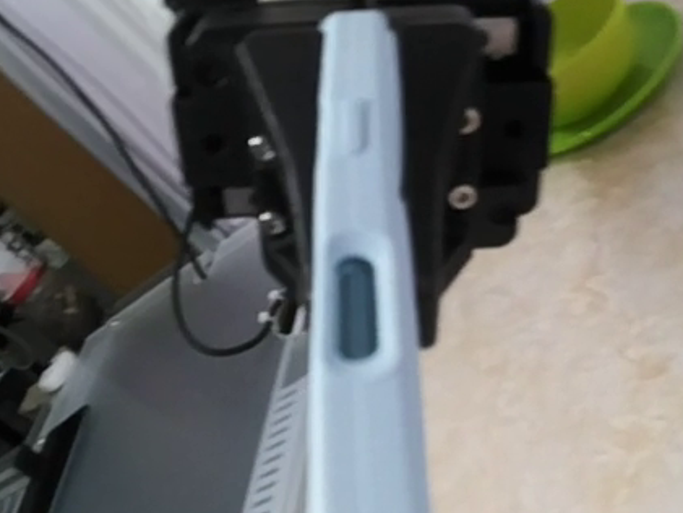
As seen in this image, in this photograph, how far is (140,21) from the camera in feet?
1.562

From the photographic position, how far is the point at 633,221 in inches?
16.84

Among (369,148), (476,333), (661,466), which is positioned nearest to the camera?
(369,148)

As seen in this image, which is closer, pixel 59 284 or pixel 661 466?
pixel 661 466

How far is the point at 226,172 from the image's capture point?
8.78 inches

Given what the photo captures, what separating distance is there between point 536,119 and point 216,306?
580 millimetres

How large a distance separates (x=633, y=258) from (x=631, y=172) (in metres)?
0.071

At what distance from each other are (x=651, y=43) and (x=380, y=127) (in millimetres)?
452

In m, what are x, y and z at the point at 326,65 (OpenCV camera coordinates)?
(-0.003, -0.034, 0.148)

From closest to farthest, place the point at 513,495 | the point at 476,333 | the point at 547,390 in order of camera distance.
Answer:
the point at 513,495, the point at 547,390, the point at 476,333

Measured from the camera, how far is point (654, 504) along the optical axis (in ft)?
0.992

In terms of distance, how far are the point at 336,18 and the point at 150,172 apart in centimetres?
71.0

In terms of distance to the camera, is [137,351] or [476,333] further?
[137,351]

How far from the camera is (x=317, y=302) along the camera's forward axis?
10.2 cm

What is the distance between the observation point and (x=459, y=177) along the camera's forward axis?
206mm

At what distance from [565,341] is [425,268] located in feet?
0.894

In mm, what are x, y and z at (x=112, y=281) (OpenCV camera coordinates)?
(-502, 54, 1786)

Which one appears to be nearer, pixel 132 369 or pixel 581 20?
pixel 581 20

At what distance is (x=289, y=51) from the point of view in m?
0.186

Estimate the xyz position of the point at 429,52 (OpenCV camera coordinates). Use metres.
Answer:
(0.020, -0.046, 0.184)

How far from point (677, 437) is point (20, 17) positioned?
0.692 metres

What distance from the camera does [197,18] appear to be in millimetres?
213

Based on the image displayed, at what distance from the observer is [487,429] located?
40.1 centimetres
